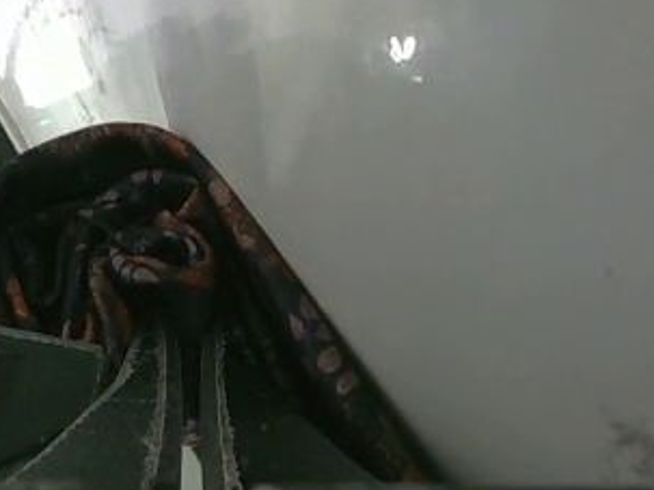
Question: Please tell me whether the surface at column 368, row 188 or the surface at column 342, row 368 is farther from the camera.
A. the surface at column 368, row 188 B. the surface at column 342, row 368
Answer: B.

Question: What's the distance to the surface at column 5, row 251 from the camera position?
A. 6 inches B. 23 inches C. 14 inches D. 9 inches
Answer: A.

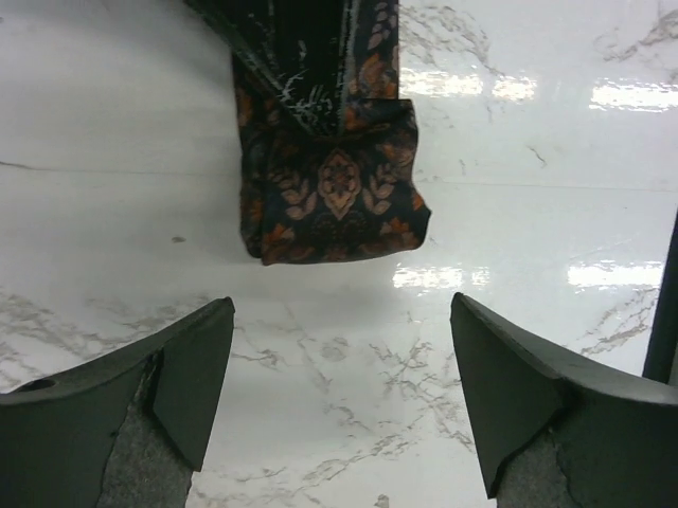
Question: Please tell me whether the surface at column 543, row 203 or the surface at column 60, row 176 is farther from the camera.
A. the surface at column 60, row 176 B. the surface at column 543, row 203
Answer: B.

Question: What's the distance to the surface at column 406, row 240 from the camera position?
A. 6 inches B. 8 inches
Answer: A.

